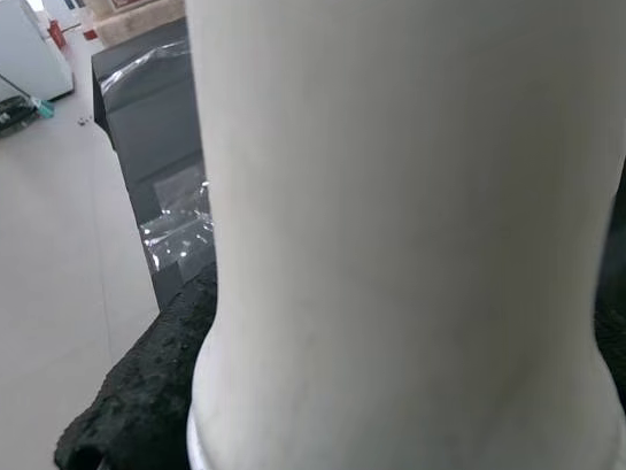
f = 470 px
Query: Distance from camera: which is greater, point [191, 206] or point [368, 218]?
Result: point [191, 206]
Query: Can you tell how far point [260, 233] is from the camera (centimeters)? Just the number.
Result: 6.3
Query: Tell me if point [186, 209] is nearer to the camera than 48 centimeters. (Y/N)
Result: Y
Query: the camera and point [163, 192] less than 20 centimeters apart? (Y/N)
Result: N
Query: Camera-to-point [399, 126] range (centimeters)? Just the number.
Result: 5.2
Query: What is the distance between the camera and point [298, 70] (centimeters)? Just the number.
Result: 5.5
Query: How far is point [260, 233] away from point [163, 192] (centimeters)? Just the number.
Result: 29.4
